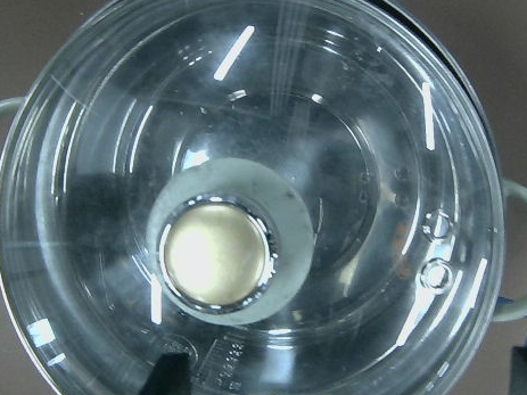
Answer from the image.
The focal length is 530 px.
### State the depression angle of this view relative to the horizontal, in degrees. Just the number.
78

